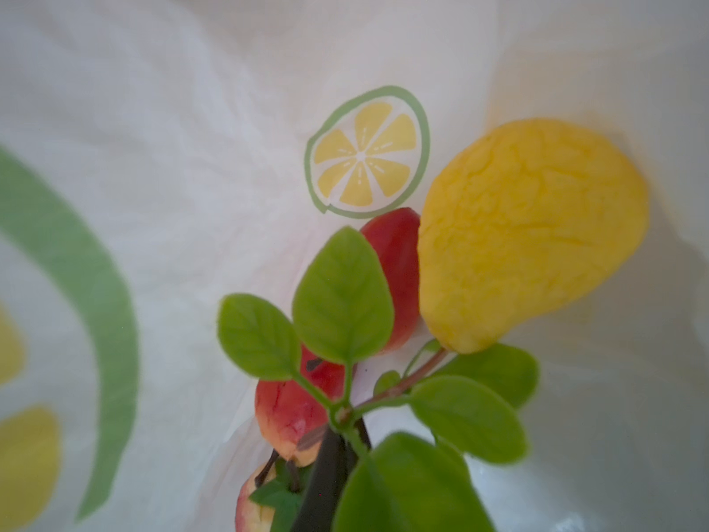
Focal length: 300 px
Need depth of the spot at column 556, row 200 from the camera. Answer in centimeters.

about 8.9 cm

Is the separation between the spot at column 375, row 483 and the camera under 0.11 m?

yep

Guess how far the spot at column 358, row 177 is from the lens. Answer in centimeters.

about 19.4 cm

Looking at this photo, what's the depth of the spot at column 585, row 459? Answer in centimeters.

about 10.3 cm

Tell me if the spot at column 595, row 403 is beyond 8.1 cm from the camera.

yep

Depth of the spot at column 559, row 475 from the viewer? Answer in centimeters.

about 10.7 cm

